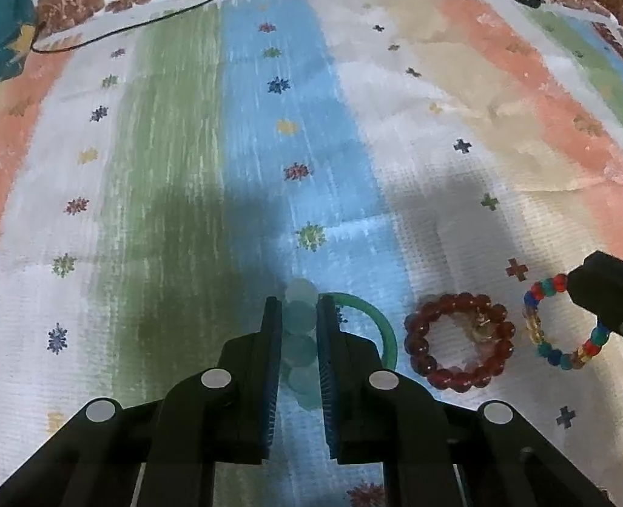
distance from the striped cloth near column 474, row 134 to the spot at column 452, row 218 is roughly 4.0 inches
distance from the spot at column 277, row 122 to the spot at column 214, row 158 is roughly 2.6 inches
distance from the spot at column 200, row 364 to the spot at column 390, row 220 is roughly 6.4 inches
